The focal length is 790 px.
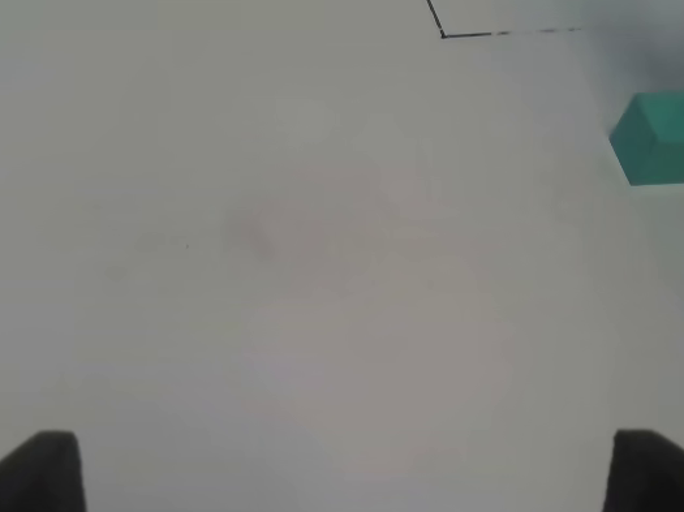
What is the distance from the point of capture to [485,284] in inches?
16.81

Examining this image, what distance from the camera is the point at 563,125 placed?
508 millimetres

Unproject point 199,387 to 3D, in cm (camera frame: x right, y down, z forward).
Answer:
(-6.7, 6.2, 37.2)

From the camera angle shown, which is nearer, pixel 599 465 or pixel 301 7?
pixel 599 465

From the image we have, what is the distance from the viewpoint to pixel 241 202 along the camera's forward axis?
442mm

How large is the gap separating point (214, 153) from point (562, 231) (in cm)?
20.6

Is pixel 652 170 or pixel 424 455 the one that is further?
pixel 652 170

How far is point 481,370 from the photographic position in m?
0.395

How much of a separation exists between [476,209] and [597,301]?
0.276 ft

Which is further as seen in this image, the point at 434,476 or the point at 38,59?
the point at 38,59

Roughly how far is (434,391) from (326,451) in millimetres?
62

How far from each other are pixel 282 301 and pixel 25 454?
0.978ft

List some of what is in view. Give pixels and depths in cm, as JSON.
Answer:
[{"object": "green cube", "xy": [662, 140], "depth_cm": 45.5}]

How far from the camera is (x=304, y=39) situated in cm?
52.9

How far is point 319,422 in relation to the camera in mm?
368

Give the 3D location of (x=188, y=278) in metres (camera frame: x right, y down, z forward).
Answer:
(-0.080, 0.011, 0.408)

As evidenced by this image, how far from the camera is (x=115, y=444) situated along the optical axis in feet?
1.148

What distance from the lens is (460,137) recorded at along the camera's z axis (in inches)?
19.34
